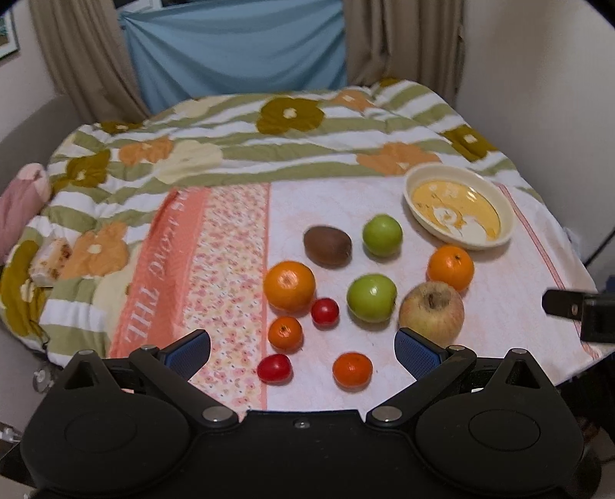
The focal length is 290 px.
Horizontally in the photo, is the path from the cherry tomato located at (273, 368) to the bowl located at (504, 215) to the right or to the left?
right
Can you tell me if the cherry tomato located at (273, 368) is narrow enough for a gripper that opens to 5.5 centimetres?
yes
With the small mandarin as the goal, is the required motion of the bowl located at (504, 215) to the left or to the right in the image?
left
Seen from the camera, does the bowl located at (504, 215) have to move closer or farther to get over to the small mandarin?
closer
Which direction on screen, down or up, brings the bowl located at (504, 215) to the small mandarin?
down
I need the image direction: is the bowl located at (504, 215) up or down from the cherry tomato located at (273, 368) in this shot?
up
